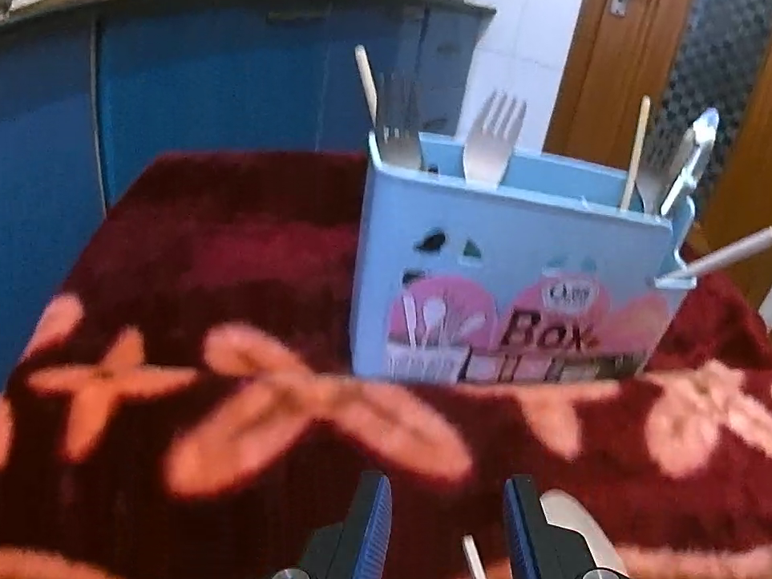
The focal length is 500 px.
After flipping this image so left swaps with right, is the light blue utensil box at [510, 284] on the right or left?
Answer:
Left.
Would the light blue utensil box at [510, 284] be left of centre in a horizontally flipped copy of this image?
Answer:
Yes.
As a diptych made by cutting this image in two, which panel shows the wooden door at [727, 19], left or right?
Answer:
Right.
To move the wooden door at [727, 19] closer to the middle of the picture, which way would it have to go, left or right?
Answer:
Left.
